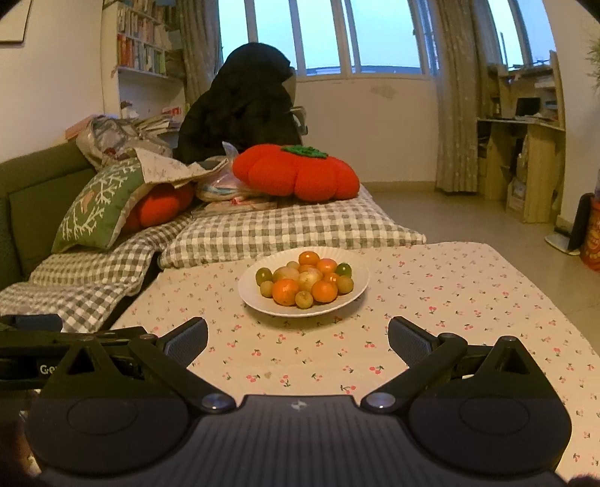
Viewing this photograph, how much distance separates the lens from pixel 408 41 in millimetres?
1816

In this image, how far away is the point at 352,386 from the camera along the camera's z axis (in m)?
0.28

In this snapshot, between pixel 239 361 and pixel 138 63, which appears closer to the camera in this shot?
pixel 239 361

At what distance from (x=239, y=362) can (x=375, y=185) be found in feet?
7.58

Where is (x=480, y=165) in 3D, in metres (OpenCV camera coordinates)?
(1.558, -0.760, 1.919)

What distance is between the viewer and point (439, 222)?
64.63 inches

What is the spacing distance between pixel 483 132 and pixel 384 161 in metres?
0.97

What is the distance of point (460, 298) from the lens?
393mm

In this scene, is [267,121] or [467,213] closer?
[267,121]

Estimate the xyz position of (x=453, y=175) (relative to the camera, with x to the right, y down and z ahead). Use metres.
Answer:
(1.295, -0.665, 2.001)

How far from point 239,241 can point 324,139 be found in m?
1.97

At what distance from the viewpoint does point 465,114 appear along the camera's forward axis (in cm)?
176.4

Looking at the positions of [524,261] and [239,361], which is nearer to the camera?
[239,361]

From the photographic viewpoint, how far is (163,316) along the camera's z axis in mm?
446

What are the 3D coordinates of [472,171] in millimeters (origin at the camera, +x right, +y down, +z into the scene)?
(1471, -706, 1938)

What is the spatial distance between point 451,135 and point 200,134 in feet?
6.17

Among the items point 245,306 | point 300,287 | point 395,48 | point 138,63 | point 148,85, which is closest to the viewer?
point 300,287

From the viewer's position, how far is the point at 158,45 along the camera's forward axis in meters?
1.50

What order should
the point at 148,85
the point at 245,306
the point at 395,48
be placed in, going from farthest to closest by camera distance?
the point at 395,48 → the point at 148,85 → the point at 245,306

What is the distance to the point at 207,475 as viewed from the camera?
34 mm

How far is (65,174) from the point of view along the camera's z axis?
773mm

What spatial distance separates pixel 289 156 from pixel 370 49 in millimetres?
2084

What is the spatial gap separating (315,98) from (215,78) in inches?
41.98
